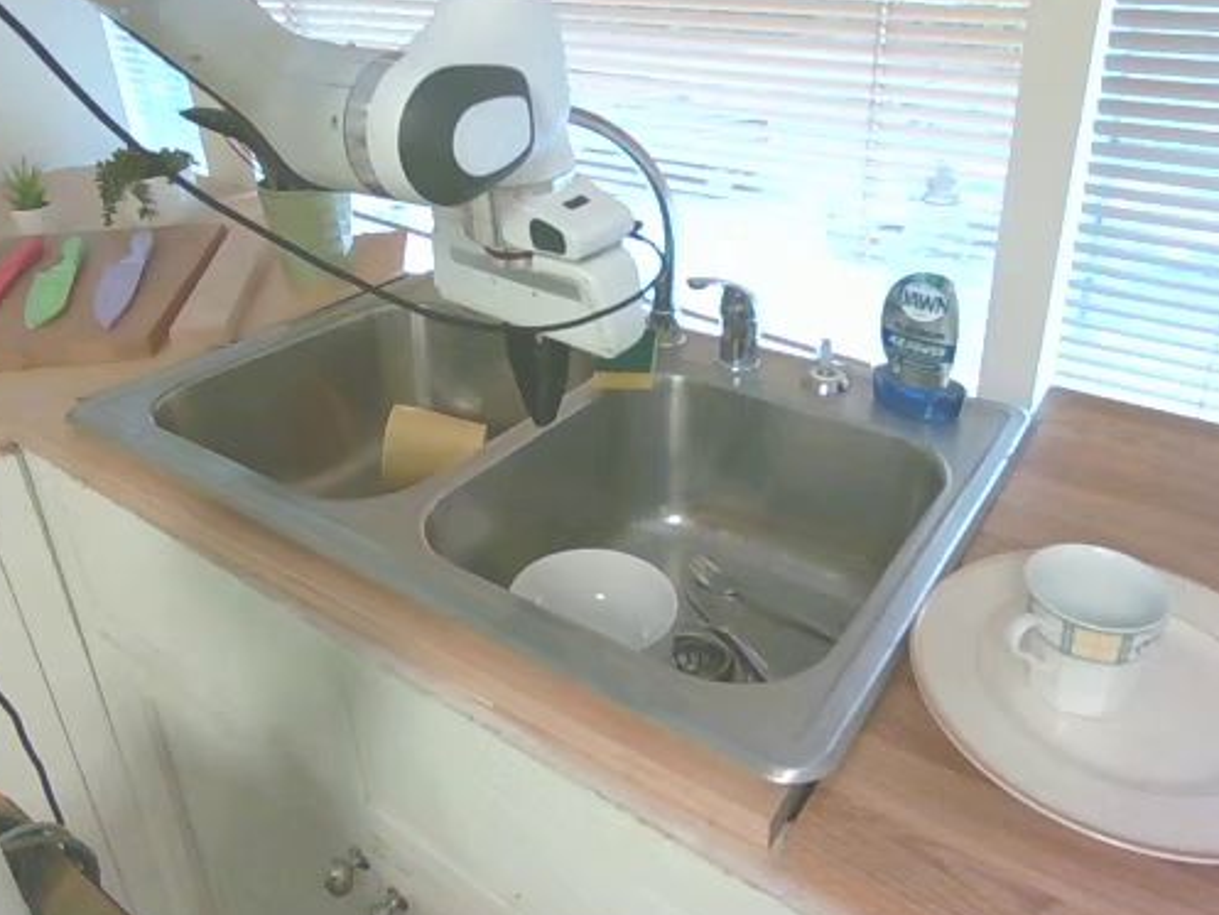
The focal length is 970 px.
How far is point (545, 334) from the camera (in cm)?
74.6
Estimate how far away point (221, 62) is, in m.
0.57
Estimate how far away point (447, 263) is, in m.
0.78
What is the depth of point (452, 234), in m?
0.76
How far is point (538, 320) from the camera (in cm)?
73.3
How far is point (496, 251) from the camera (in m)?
0.71
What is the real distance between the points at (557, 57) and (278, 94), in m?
0.18
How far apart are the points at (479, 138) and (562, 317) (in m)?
0.17
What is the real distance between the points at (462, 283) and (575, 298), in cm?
12.7
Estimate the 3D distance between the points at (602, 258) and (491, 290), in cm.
12.1
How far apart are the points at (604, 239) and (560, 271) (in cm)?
3.9
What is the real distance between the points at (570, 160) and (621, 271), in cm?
8.8
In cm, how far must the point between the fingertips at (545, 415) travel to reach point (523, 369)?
5.0
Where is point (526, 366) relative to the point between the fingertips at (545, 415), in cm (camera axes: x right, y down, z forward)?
-1.3, -4.1, -2.9
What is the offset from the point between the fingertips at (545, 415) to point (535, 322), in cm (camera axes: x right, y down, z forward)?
-0.1, -7.5, -7.5
